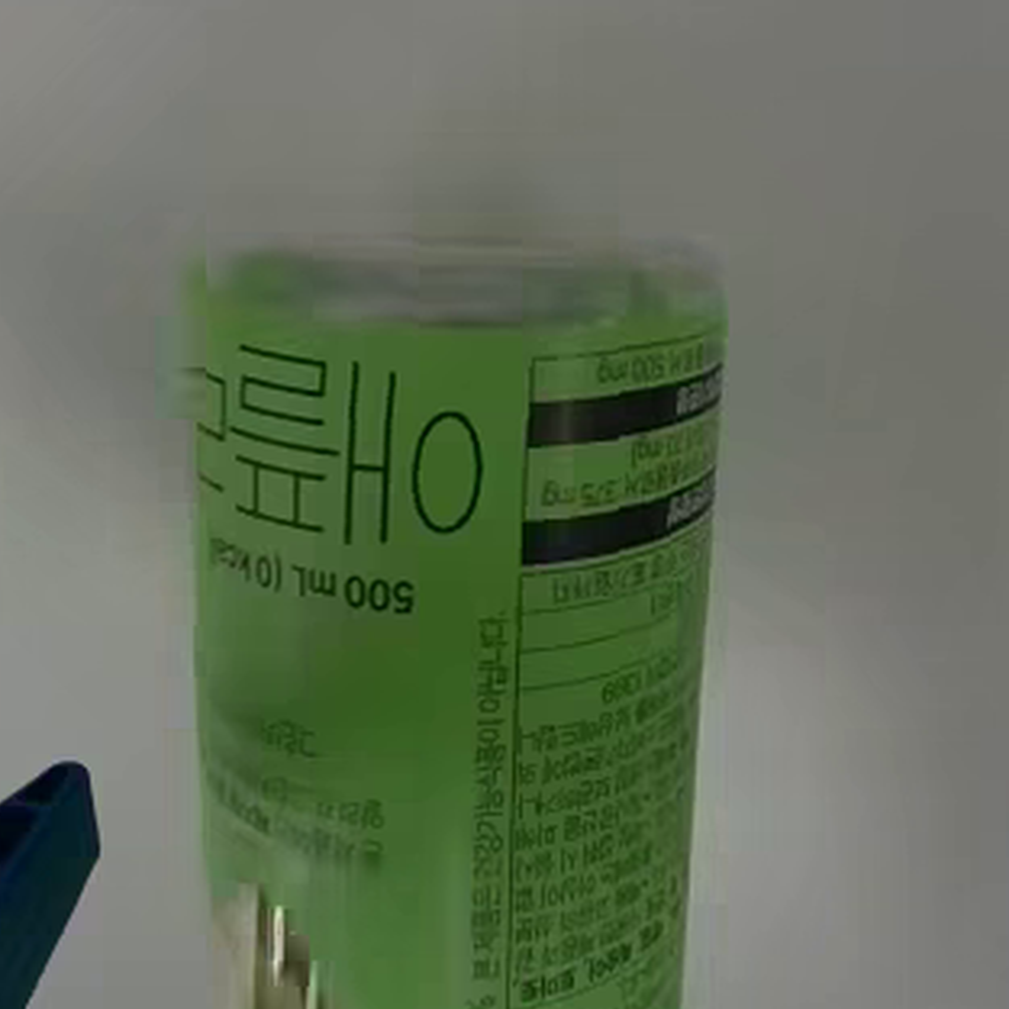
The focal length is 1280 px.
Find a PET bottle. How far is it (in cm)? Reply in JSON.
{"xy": [440, 839], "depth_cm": 13.3}
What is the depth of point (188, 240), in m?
0.185
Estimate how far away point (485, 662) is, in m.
0.129
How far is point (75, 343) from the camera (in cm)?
18.9
